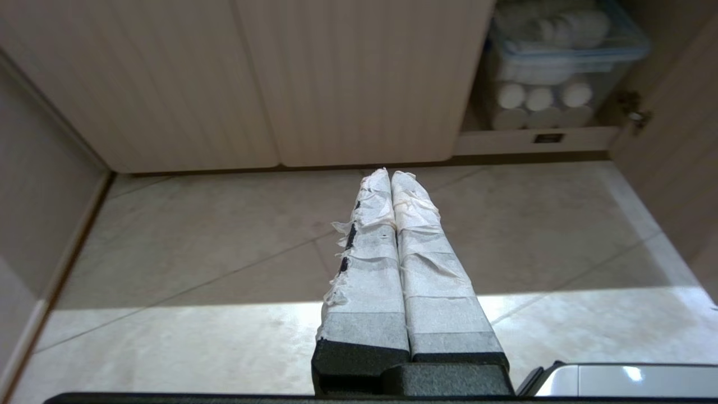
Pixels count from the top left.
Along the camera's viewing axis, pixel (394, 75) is 71.2 cm out.
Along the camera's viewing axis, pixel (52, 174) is 80.6 cm out.
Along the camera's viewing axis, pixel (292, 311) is 76.9 cm out.
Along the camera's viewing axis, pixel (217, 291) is 79.8 cm out.
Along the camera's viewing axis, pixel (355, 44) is 65.1 cm out.
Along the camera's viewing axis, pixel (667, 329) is 72.5 cm out.
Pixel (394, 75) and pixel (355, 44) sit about 10.2 cm from each other.
